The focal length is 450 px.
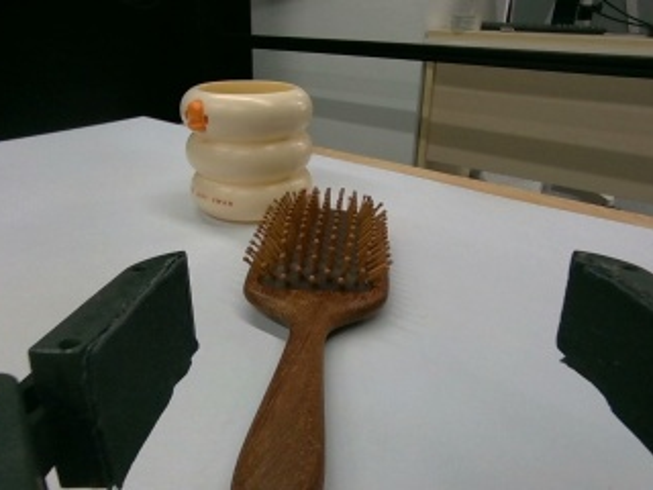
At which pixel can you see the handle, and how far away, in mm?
(288,419), 166 mm

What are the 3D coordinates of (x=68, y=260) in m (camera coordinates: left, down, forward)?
(0.174, 0.010, 0.303)

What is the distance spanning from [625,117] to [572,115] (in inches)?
5.25

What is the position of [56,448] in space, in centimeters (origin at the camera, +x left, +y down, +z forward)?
(3.9, 3.0, 6.5)

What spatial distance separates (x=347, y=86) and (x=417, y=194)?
4.319ft

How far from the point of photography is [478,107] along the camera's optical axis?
1.415 m

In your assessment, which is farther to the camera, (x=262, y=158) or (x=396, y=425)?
(x=262, y=158)

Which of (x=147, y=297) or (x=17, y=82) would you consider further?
(x=17, y=82)

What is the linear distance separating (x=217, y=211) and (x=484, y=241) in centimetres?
20.9

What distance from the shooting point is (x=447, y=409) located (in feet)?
0.628

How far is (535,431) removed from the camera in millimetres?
181

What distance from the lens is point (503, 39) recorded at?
4.191ft

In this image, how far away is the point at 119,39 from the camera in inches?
43.24

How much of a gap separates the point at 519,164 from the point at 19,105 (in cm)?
135.6

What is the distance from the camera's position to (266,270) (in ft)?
0.840

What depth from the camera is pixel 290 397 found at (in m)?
0.176

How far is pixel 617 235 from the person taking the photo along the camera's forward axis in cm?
34.7

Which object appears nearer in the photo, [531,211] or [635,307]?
[635,307]
